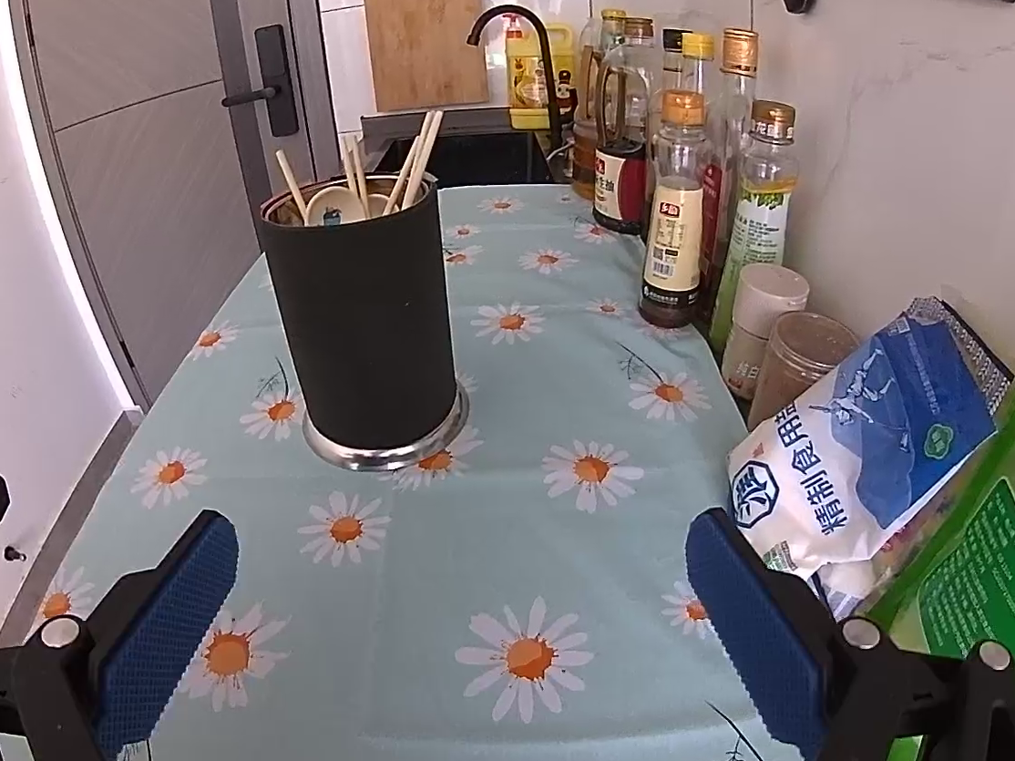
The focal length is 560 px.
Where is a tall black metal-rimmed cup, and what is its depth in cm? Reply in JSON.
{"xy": [361, 290], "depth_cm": 29.5}
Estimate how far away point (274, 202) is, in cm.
32.9
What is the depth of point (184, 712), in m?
0.218
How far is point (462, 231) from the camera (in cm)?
67.1
